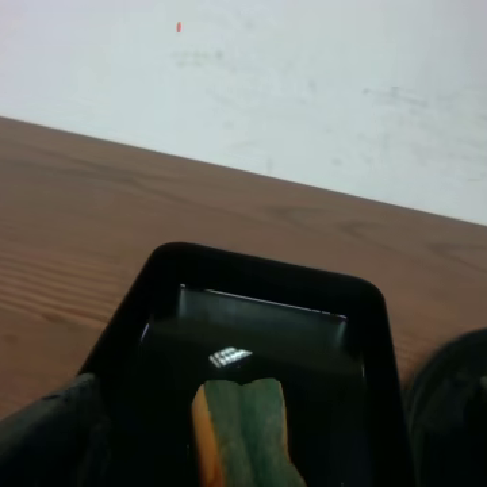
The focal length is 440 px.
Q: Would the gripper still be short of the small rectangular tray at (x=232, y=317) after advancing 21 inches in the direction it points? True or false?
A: False.
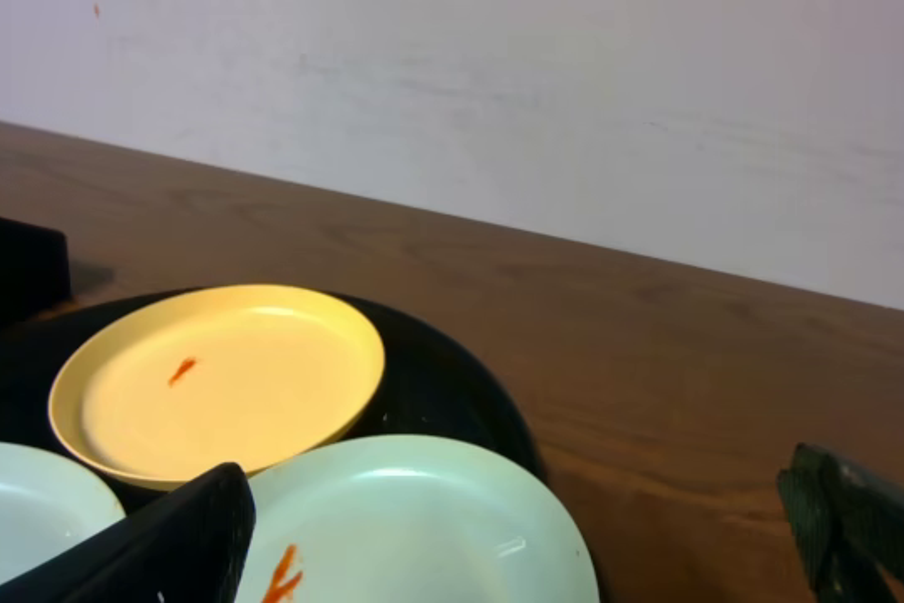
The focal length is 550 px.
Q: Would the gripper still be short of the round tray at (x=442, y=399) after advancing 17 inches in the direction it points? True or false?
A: False.
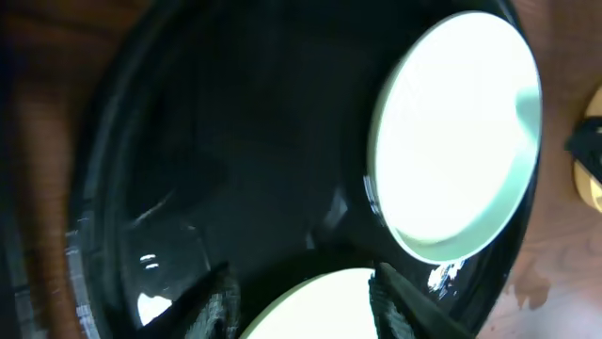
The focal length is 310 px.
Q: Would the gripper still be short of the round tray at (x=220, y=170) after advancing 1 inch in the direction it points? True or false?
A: True.
